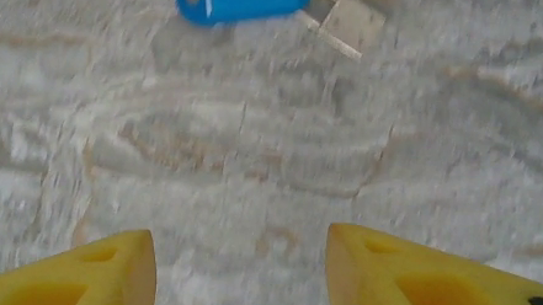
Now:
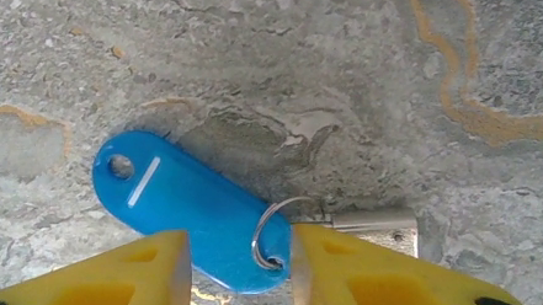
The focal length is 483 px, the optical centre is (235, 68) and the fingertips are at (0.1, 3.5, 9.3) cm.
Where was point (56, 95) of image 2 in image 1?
[83, 22]
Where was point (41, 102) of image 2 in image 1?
[75, 28]
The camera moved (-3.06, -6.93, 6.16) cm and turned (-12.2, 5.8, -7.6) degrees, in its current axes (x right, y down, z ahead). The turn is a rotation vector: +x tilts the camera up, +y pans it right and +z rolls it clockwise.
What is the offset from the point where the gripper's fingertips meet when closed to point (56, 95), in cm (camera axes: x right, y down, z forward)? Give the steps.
In image 1: (83, 22)
Lens distortion: small
Without the rotation = (83, 22) rotated by (12.2, -5.8, 7.6) degrees = (33, -115)
Parallax in y = -115 - 95 = -210 px
Pixels from centre = -115 - 68 = -183 px
Depth = (focal length * move down - pixels from centre * move ahead) / parallax = (483 * (-6.93) - (-183) * 6.16) / (-210) = (-3347.19 - (-1127.28)) / (-210) = -2219.91 / (-210) = 10.6 cm
Right of the camera = (x - centre x) * depth / focal length = (56 - 235) * 10.6 / 483 = -3.9 cm
Down from the camera = (y - centre y) * depth / focal length = (95 - 68) * 10.6 / 483 = 0.6 cm
Offset = (right, down, depth) - fingertips = (-3.9, 0.6, 10.6) - (0.1, 3.5, 9.3) = (-4.0, -2.9, 1.3) cm
Is that point where the fingertips would close? no
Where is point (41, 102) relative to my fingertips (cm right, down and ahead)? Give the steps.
In image 1: (75, 28)
Lens distortion: small
Without the rotation = (75, 28) rotated by (12.2, -5.8, 7.6) degrees = (24, -109)
Parallax in y = -109 - 102 = -211 px
Pixels from centre = -109 - 68 = -177 px
Depth = (focal length * move down - pixels from centre * move ahead) / parallax = (483 * (-6.93) - (-177) * 6.16) / (-211) = (-3347.19 - (-1090.32)) / (-211) = -2256.87 / (-211) = 10.7 cm
Right of the camera = (x - centre x) * depth / focal length = (41 - 235) * 10.7 / 483 = -4.3 cm
Down from the camera = (y - centre y) * depth / focal length = (102 - 68) * 10.7 / 483 = 0.8 cm
Offset = (right, down, depth) - fingertips = (-4.3, 0.8, 10.7) - (0.1, 3.5, 9.3) = (-4.4, -2.7, 1.4) cm
Is that point where the fingertips would close? no
